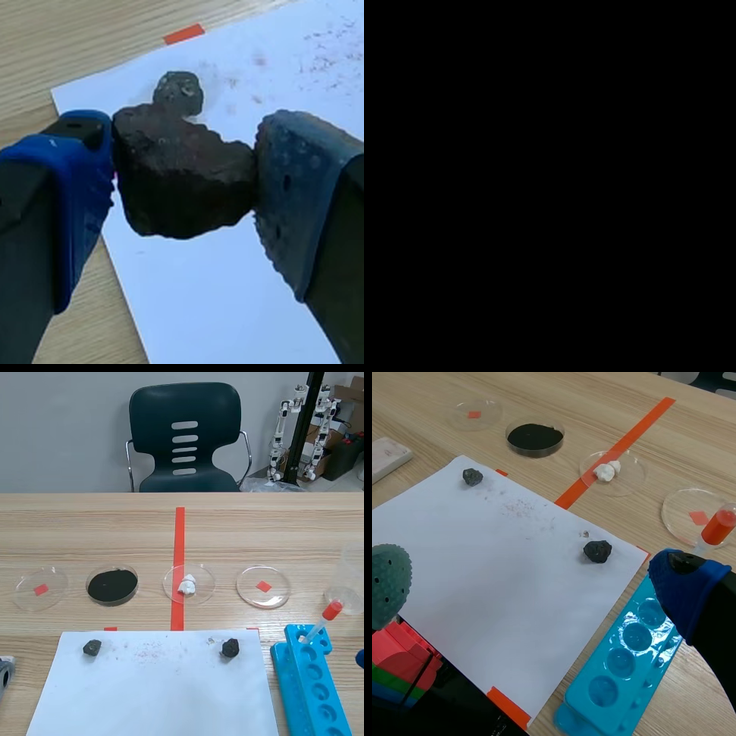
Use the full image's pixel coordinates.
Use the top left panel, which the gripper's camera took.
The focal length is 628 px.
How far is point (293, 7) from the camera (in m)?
0.314
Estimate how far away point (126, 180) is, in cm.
13.9
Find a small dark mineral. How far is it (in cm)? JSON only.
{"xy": [178, 88], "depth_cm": 27.9}
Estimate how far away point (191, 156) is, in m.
0.133
